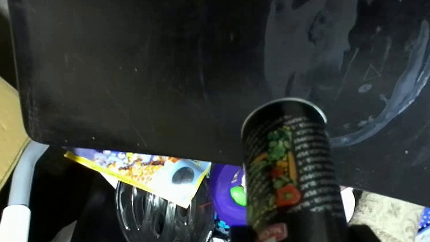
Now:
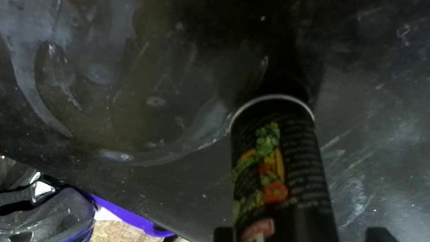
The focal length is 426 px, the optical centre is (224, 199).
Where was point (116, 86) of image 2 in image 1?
[337, 86]
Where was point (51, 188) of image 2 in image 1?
[223, 241]
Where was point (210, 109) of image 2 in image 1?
[404, 79]
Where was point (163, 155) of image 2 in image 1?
[372, 128]
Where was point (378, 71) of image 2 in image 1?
out of view
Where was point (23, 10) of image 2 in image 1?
[280, 57]
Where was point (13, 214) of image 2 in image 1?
out of view
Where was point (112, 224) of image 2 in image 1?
out of view
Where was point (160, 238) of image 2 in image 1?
out of view
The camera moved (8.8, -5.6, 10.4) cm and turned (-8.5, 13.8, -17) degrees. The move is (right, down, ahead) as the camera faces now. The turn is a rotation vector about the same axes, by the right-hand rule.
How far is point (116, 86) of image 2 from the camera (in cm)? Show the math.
Match in image 1: (337, 86)
Lens distortion: small
With the camera's turn undone = (337, 86) rotated by (8.5, -13.8, 17) degrees = (273, 46)
Disparity in x = 273 - 116 = 157 px
Pixels from centre = 273 - 224 = 49 px
Depth = (focal length * move right - pixels from centre * move ahead) / disparity = (426 * 8.8 - 49 * 10.4) / 157 = (3748.8 - 509.6) / 157 = 3239.2 / 157 = 20.6 cm
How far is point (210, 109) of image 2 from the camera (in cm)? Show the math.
Match in image 1: (404, 79)
Lens distortion: small
With the camera's turn undone = (404, 79) rotated by (8.5, -13.8, 17) degrees = (333, 63)
Disparity in x = 333 - 210 = 123 px
Pixels from centre = 333 - 224 = 109 px
Depth = (focal length * move right - pixels from centre * move ahead) / disparity = (426 * 8.8 - 109 * 10.4) / 123 = (3748.8 - 1133.6) / 123 = 2615.2 / 123 = 21.3 cm
